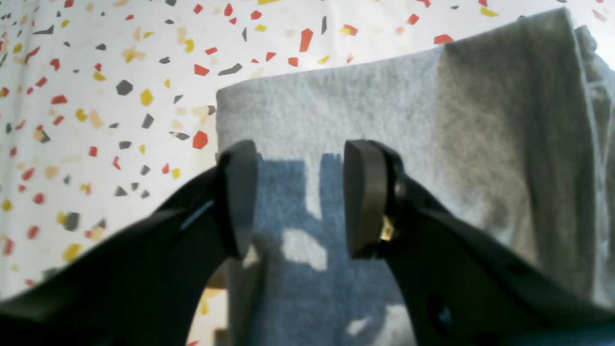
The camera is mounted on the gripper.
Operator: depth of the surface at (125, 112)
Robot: The range from the camera to the surface at (125, 112) is 21.8 cm.
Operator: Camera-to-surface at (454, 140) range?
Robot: The depth of the surface at (454, 140) is 17.2 cm.
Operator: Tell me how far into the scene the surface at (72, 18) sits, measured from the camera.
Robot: The scene depth at the surface at (72, 18) is 24.9 cm.
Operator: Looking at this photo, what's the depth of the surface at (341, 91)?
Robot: From where the picture was taken, the surface at (341, 91) is about 18.9 cm away.
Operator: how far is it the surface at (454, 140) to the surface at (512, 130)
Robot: The estimated distance from the surface at (512, 130) to the surface at (454, 140) is 3.0 cm.
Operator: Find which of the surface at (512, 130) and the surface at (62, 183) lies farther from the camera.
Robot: Comparing the surface at (62, 183) and the surface at (512, 130), the more distant object is the surface at (62, 183).
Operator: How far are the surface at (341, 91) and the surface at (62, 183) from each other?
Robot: The surface at (341, 91) and the surface at (62, 183) sit about 22.1 cm from each other.
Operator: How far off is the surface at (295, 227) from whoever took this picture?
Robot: Relative to the camera, the surface at (295, 227) sits at a depth of 17.2 cm.
